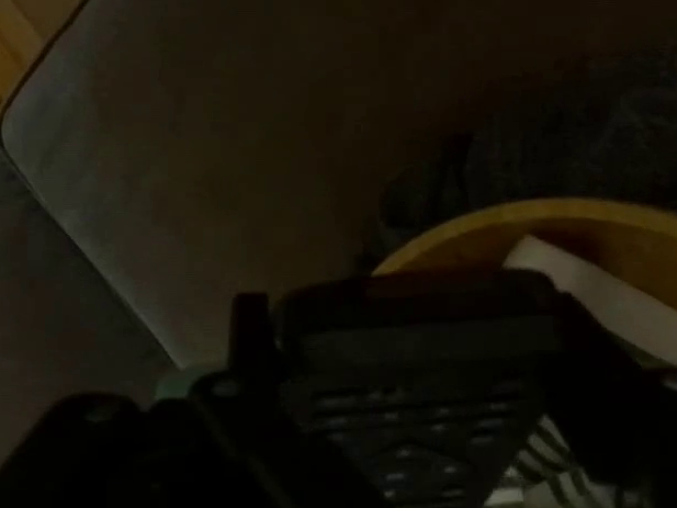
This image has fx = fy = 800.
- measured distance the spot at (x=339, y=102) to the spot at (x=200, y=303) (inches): 8.0
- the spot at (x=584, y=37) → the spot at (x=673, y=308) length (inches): 6.8
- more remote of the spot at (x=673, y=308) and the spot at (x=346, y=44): spot at (x=346, y=44)
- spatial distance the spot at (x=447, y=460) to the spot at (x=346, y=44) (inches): 16.5
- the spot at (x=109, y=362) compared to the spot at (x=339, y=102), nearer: spot at (x=339, y=102)
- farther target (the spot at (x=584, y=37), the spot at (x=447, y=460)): spot at (x=584, y=37)
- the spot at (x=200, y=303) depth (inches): 25.4
